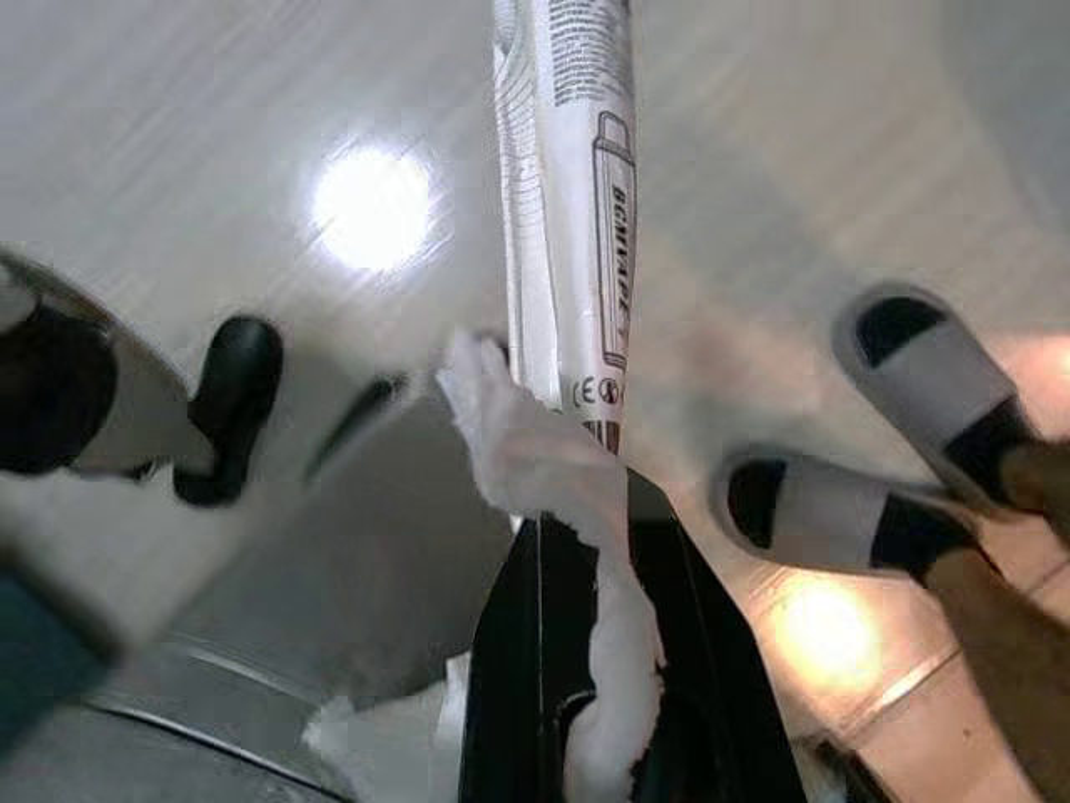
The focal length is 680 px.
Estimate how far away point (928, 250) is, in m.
0.595
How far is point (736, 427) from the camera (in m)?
0.615
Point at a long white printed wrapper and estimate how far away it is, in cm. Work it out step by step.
Location: (562, 51)
Edge pixels: (506, 227), (633, 225)
Apparent span = sqrt((633 - 506)^2 + (227 - 225)^2) = 127 px
True span ≈ 2.5 cm
Distance = focal length * true span / apparent span = 680 * 2.5 / 127 = 13.4 cm
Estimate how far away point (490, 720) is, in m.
0.063
